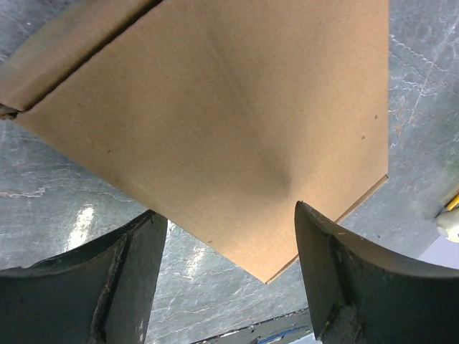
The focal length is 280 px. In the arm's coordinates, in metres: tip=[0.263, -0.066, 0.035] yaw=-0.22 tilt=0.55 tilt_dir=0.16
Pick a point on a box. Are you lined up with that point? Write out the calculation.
Box: pixel (222, 111)
Spot straight below the gripper: (229, 209)
Offset right in the picture ≈ -0.009 m
Offset up in the picture ≈ 0.064 m
Picture right, in the arm's axes = (cos(yaw), sin(yaw)) = (cos(-0.22), sin(-0.22)) = (0.976, -0.218)
Picture up, in the arm's axes = (-sin(yaw), cos(yaw)) = (0.218, 0.976)
Move = offset right × picture right + offset up × picture up = -0.009 × (0.976, -0.218) + 0.064 × (0.218, 0.976) = (0.005, 0.064) m
New position = tip + move = (0.263, -0.066) + (0.005, 0.064) = (0.268, -0.002) m
Distance to move = √(0.005² + 0.064²) = 0.064 m
Lined up (within 0.02 m)? 0.064 ≥ 0.02, so no
